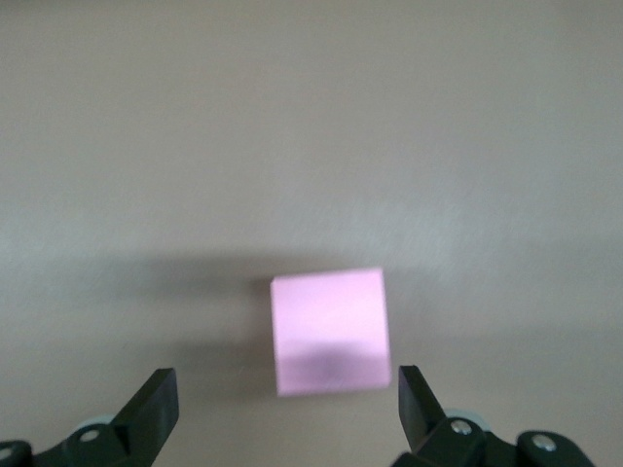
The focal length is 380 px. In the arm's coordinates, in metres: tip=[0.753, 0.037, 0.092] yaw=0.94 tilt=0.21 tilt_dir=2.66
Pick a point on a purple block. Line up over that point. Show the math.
Purple block: pixel (329, 315)
Where the gripper would land: (295, 354)
Offset right in the picture ≈ 0.019 m
Offset up in the picture ≈ 0.020 m
Picture right, in the arm's axes = (cos(yaw), sin(yaw)) = (cos(0.94), sin(0.94)) = (0.590, 0.808)
Picture up, in the arm's axes = (-sin(yaw), cos(yaw)) = (-0.808, 0.590)
Move = offset right · picture right + offset up · picture up = 0.019 · (0.590, 0.808) + 0.020 · (-0.808, 0.590) = (-0.005, 0.027) m
Target = tip + move = (0.753, 0.037) + (-0.005, 0.027) = (0.748, 0.064) m
Distance to move = √((-0.005)² + 0.027²) = 0.027 m
Lined up before moving (within 0.02 m)? 0.027 ≥ 0.02, so no
